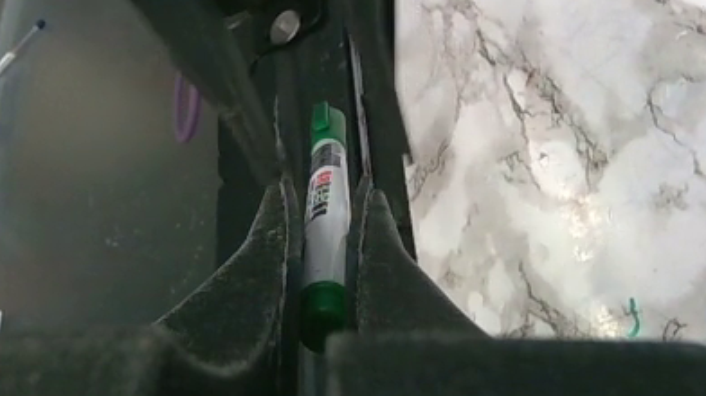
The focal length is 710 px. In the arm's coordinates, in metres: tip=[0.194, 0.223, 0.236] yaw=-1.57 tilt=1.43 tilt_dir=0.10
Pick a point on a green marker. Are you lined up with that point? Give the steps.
Green marker: pixel (328, 197)
Spot straight below the gripper: (652, 363)
Gap right in the picture ≈ 0.007 m (measured parallel to the ground, though from here the point appears left of the landing spot)
Gap up in the picture ≈ -0.004 m
Picture right, in the arm's axes = (cos(yaw), sin(yaw)) = (cos(-1.57), sin(-1.57)) = (0.001, -1.000)
Picture up, in the arm's axes = (-sin(yaw), cos(yaw)) = (1.000, 0.001)
Move = gap right × picture right + gap up × picture up = 0.007 × (0.001, -1.000) + (-0.004) × (1.000, 0.001) = (-0.004, -0.007) m
Goal = tip + move = (0.194, 0.223) + (-0.004, -0.007) = (0.190, 0.216) m
Length of the move = √((-0.004)² + (-0.007)²) = 0.008 m
Lined up (within 0.02 m)? 0.008 < 0.02, so yes
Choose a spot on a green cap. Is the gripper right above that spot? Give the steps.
Green cap: pixel (332, 314)
Spot straight below the gripper: (652, 363)
Gap right in the picture ≈ 0.026 m (measured parallel to the ground, though from here the point appears left of the landing spot)
Gap up in the picture ≈ -0.033 m (measured parallel to the ground, though from here the point appears above the landing spot)
Picture right, in the arm's axes = (cos(yaw), sin(yaw)) = (cos(-1.57), sin(-1.57)) = (0.001, -1.000)
Picture up, in the arm's axes = (-sin(yaw), cos(yaw)) = (1.000, 0.001)
Move = gap right × picture right + gap up × picture up = 0.026 × (0.001, -1.000) + (-0.033) × (1.000, 0.001) = (-0.033, -0.026) m
Goal = tip + move = (0.194, 0.223) + (-0.033, -0.026) = (0.161, 0.197) m
Length of the move = √((-0.033)² + (-0.026)²) = 0.042 m
Lined up (within 0.02 m)? 0.042 ≥ 0.02, so no
